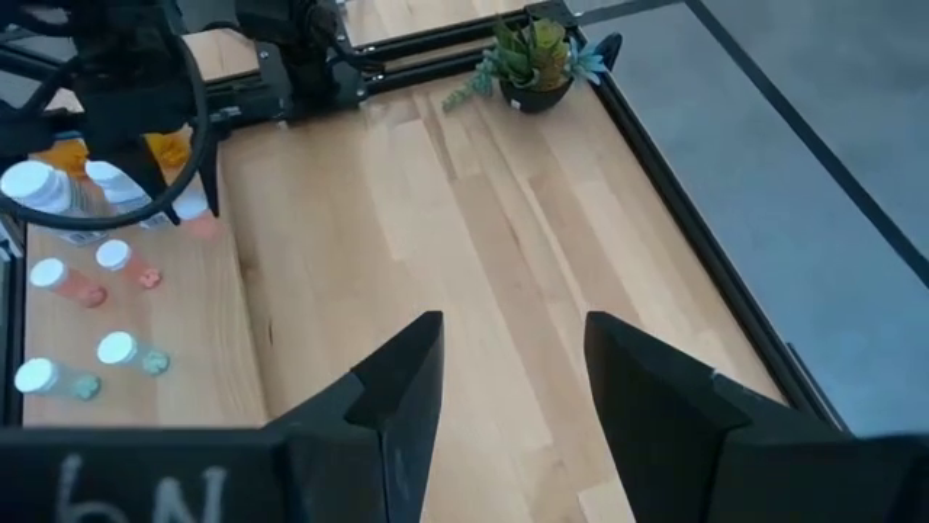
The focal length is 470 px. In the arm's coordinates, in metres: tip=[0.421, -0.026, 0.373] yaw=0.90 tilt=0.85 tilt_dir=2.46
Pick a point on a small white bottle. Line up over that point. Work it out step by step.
Small white bottle: at (47, 378)
Where the gripper would land: (470, 466)
Error right in the image ≈ -0.334 m
Error up in the image ≈ 0.051 m
Image right, in the arm's axes = (cos(yaw), sin(yaw)) = (cos(0.90), sin(0.90)) = (0.622, 0.783)
Image up, in the arm's axes = (-sin(yaw), cos(yaw)) = (-0.783, 0.622)
Move = error right × image right + error up × image up = -0.334 × (0.622, 0.783) + 0.051 × (-0.783, 0.622) = (-0.248, -0.230) m
Goal = tip + move = (0.421, -0.026) + (-0.248, -0.230) = (0.173, -0.256) m
Distance to move = √((-0.248)² + (-0.230)²) = 0.338 m
Lined up already (within 0.02 m)? 0.338 ≥ 0.02, so no
